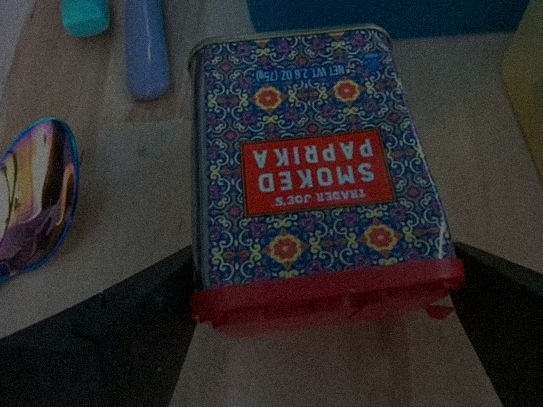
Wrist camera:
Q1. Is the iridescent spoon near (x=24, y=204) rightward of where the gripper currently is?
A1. No.

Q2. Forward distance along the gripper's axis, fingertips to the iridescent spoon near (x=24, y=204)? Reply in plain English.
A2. Moving straight along its axis, the tool tip reaches the level of the iridescent spoon near (x=24, y=204) after 0.6 in.

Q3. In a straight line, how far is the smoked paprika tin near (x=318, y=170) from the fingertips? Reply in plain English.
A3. The gap between the jaw tips and the smoked paprika tin near (x=318, y=170) is about 1.4 in.

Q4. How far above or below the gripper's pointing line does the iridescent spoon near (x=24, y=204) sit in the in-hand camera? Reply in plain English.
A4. The vertical component of the iridescent spoon near (x=24, y=204)'s offset from the gripper axis, in the wrist image, is 0.5 in up.

